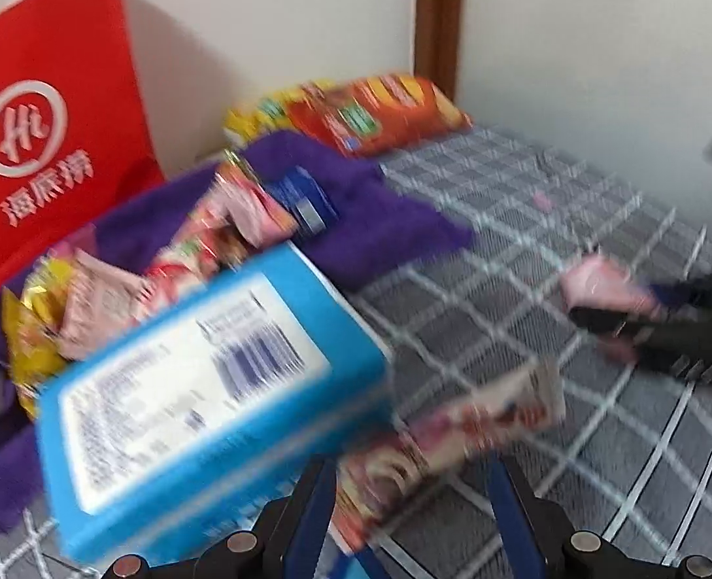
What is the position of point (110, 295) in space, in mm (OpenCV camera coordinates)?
(-150, -3, 211)

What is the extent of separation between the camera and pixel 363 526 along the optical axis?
5.55 inches

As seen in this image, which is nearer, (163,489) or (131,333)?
(163,489)

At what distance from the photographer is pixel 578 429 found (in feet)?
0.536

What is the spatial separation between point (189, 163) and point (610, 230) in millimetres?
485

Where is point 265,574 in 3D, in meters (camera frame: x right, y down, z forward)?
(-0.020, 0.055, 0.064)

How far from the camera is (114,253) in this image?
1.016ft

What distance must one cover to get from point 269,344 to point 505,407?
3.94 inches

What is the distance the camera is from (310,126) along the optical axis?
14.90 inches

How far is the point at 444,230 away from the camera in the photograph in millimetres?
266

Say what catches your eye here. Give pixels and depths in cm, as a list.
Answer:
- pink patterned wrapper (453, 439): 15.0 cm

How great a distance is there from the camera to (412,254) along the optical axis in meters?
0.262

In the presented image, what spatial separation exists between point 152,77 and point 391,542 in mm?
511

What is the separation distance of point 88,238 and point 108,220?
0.080 m

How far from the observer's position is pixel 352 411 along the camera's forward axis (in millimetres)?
153

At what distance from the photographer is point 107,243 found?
1.021 feet

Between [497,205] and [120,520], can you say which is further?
[497,205]

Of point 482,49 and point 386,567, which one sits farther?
point 482,49
